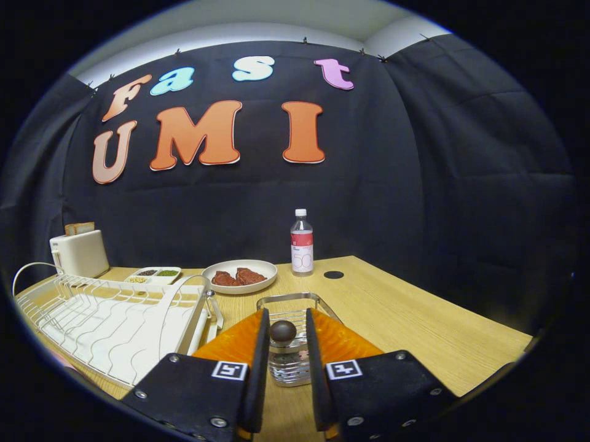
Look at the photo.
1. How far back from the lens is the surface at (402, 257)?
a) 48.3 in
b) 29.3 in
b
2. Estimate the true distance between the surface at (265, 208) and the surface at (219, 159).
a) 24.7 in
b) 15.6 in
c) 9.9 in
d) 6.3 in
c
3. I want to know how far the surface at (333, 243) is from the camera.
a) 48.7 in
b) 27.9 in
b
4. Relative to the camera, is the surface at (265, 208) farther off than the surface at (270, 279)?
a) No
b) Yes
b
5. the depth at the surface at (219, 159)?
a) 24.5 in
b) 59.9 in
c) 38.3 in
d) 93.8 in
a
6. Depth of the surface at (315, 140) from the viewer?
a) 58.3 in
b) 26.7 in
b
